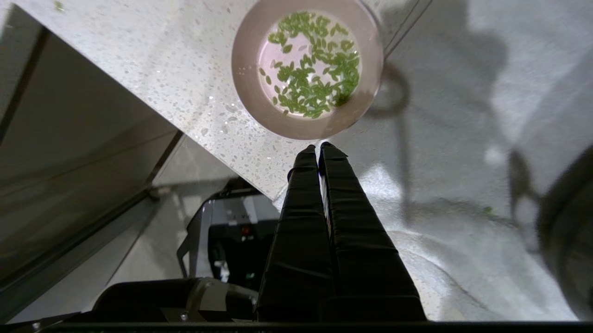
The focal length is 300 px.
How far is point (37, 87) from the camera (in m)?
0.375
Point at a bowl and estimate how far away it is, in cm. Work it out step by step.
Position in the image: (297, 127)
Endpoints: (232, 70), (381, 70)
Size in the image = 381 - 232 = 149 px
Physical size ≈ 13.3 cm
Distance from the camera = focal length * physical size / size in the image = 300 * 13.3 / 149 = 26.8 cm
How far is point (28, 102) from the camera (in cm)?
37.9
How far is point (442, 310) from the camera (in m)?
0.324
